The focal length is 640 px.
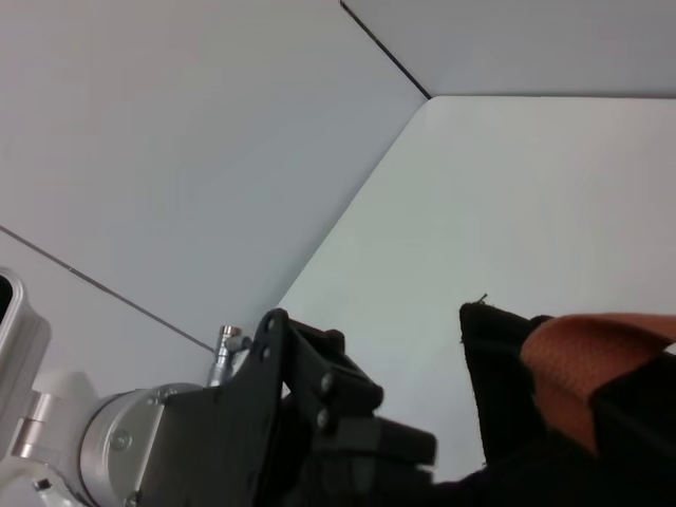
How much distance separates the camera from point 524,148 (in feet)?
1.939

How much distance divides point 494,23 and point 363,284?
27.8 centimetres

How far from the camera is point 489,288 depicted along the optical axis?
1.711 feet

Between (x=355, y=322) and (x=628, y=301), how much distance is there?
0.284 meters

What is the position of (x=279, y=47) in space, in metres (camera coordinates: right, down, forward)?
(-0.071, -0.225, 0.694)

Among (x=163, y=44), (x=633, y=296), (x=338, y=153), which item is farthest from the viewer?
(x=338, y=153)

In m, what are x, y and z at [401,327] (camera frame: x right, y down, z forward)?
(0.052, 0.067, 0.585)

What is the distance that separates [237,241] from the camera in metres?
0.735

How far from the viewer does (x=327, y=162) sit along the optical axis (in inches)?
29.85

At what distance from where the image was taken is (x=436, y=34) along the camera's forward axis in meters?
0.651

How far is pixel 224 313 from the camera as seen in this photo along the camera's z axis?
0.750m

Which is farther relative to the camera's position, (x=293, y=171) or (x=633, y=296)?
(x=293, y=171)

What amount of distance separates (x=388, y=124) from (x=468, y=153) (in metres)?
0.156

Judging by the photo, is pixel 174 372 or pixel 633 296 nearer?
pixel 633 296

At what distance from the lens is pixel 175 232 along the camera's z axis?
0.699 metres

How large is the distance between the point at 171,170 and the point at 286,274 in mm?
186

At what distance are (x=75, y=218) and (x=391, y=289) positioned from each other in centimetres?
32.5

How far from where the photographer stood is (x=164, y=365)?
2.411ft

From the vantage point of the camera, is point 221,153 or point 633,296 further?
point 221,153

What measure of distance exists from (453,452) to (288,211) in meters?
0.377

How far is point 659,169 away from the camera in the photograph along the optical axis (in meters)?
0.464

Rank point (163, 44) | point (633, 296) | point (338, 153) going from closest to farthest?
point (633, 296) → point (163, 44) → point (338, 153)

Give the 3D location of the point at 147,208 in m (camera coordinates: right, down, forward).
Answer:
(-0.209, -0.049, 0.678)
